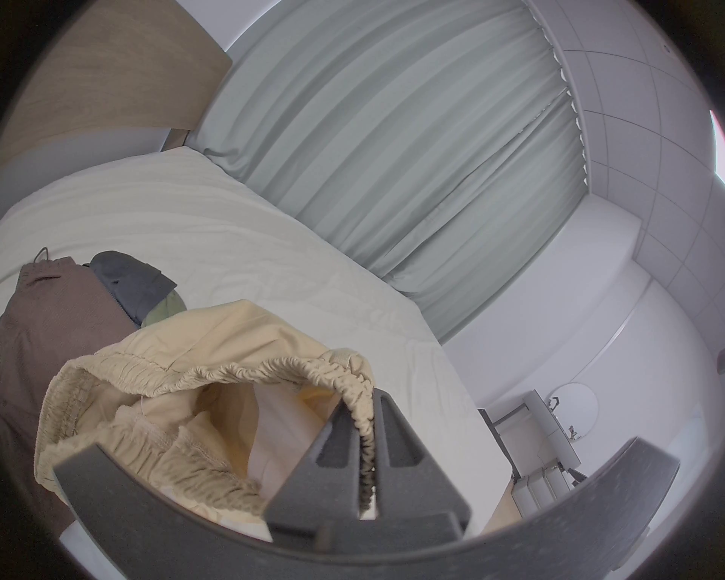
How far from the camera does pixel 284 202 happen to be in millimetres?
989

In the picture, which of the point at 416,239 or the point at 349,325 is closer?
the point at 349,325

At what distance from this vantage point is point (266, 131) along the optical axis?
749 millimetres

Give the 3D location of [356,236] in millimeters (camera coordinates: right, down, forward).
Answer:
(-39, -349, 1242)

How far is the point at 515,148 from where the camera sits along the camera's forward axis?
96.7 centimetres

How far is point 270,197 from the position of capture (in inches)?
37.85

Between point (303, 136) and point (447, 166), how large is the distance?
868 mm

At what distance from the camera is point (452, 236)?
1.354 meters

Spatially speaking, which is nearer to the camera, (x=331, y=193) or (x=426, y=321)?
(x=331, y=193)

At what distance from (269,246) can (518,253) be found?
6.906 ft

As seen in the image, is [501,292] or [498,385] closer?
[498,385]

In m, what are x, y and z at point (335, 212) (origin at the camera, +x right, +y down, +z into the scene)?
(-0.160, -0.460, 1.102)

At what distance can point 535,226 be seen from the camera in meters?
1.447

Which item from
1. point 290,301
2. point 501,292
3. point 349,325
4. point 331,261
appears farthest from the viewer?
point 501,292

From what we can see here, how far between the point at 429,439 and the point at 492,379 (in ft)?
5.605

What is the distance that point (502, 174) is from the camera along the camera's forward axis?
1094 millimetres

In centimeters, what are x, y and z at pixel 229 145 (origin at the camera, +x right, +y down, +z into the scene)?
(-65.1, -71.0, 70.7)

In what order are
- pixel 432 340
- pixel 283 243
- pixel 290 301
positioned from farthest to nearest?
pixel 432 340 > pixel 283 243 > pixel 290 301

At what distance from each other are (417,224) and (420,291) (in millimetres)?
600

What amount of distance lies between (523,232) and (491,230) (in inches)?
17.99

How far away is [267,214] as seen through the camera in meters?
0.809

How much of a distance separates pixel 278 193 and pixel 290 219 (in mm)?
166

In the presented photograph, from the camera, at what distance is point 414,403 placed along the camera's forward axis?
22.18 inches
